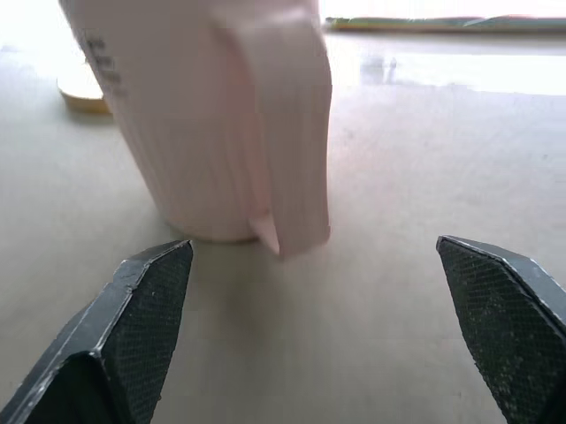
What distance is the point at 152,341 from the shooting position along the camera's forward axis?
0.233 ft

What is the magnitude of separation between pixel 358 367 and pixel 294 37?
0.093m

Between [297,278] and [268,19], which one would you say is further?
[297,278]

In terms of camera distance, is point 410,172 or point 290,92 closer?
point 290,92

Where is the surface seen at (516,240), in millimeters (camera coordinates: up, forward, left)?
(-13, 140, -98)

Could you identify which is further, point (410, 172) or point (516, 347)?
point (410, 172)

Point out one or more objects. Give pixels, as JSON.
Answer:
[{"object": "handle", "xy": [297, 150]}]

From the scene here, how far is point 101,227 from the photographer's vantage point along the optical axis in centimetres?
15.3

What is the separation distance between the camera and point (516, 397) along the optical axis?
6.7 centimetres

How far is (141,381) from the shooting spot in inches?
2.54

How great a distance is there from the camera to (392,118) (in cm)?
22.1

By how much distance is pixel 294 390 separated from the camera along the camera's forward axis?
0.321 ft

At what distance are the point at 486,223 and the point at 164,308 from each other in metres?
0.137

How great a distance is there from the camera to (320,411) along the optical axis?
3.71 inches

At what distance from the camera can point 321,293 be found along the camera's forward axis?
0.402ft

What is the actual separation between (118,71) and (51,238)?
3.57 inches

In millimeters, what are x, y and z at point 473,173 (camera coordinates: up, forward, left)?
(19, 177, -101)
